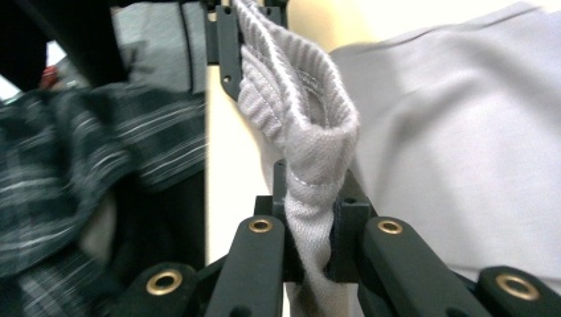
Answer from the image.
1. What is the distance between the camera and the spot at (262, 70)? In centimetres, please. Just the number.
9.8
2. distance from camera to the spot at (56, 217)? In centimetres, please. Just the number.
19.3
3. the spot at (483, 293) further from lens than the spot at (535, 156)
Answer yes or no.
No
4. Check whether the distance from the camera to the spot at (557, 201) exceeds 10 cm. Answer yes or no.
Yes
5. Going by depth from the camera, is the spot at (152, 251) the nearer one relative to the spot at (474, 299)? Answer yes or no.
No
